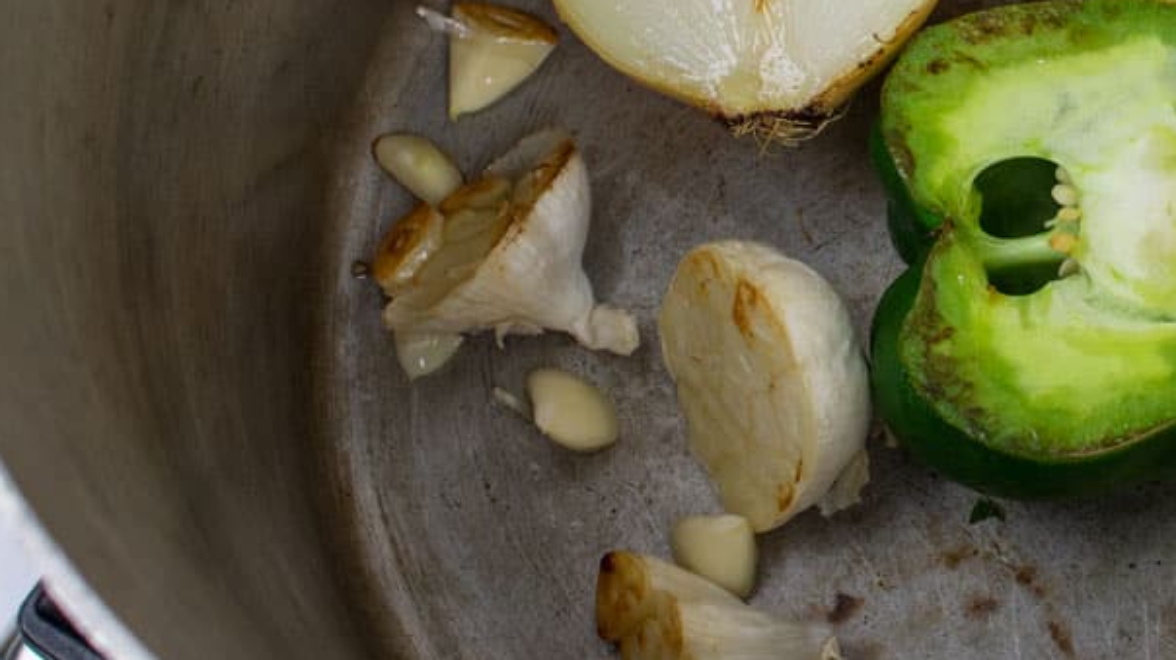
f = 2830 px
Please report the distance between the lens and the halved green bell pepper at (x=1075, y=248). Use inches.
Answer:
I'd estimate 19.6 in.
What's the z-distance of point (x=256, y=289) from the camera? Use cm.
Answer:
52.6 cm.
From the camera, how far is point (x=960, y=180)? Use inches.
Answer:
Depth: 19.8 in.
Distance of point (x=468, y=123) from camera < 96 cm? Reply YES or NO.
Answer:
YES.
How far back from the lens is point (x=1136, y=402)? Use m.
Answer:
0.485 m, roughly.
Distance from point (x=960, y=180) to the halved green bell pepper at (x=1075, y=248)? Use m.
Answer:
I get 0.024 m.
